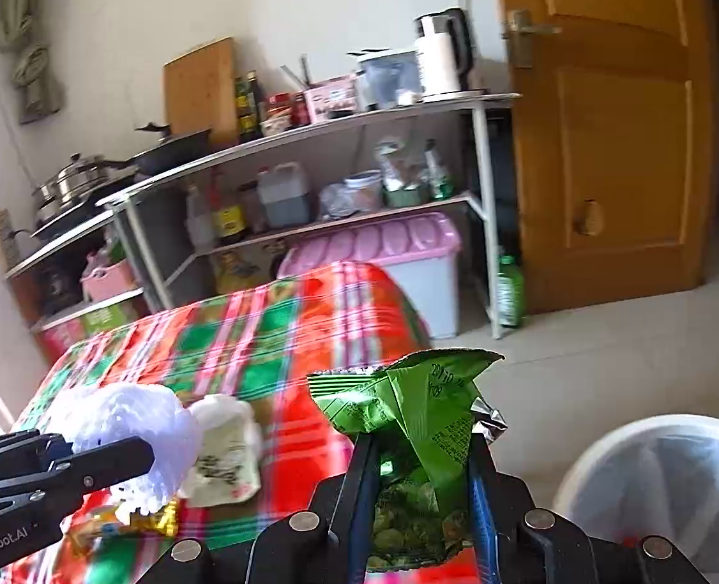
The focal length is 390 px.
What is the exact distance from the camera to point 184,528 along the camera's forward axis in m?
0.22

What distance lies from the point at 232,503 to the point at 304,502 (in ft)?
0.19

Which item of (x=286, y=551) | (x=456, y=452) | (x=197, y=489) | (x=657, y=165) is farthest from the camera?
(x=657, y=165)

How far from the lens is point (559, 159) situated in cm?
101.6

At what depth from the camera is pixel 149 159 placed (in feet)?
3.31

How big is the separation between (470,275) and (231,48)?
127.1 cm

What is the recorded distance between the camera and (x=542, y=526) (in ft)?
0.20

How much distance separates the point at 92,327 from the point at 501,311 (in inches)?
57.61

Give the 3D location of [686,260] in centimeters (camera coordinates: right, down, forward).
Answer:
(120.2, -17.0, 109.6)

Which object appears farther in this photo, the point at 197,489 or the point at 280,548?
the point at 197,489

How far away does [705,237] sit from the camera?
1.04m

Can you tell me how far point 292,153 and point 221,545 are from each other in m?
1.34

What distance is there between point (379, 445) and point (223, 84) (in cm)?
145.5

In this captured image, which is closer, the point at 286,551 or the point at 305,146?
the point at 286,551

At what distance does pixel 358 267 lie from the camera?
20.82 inches

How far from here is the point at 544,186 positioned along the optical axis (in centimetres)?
105.8

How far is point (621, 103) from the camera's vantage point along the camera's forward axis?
90.3cm

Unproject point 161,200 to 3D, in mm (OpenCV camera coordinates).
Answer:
(-696, -336, 1230)

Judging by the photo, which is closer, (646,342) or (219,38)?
(646,342)

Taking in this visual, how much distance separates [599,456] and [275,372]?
11.68 inches

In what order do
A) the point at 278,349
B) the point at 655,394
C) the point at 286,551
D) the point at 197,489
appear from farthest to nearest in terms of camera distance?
1. the point at 655,394
2. the point at 278,349
3. the point at 197,489
4. the point at 286,551

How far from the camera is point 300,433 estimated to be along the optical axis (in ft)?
0.93

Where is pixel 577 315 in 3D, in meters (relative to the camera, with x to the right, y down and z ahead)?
(0.735, 0.064, 1.185)
